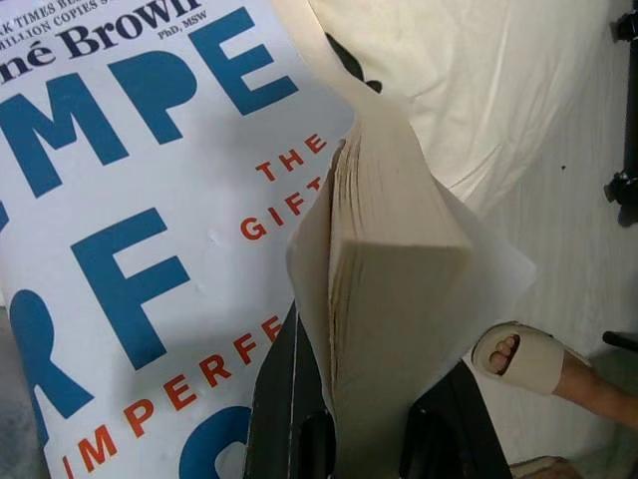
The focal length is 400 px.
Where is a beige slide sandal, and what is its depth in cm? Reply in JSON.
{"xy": [534, 368], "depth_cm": 69.1}
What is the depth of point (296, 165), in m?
0.133
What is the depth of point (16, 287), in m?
0.115
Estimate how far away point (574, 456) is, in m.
0.784
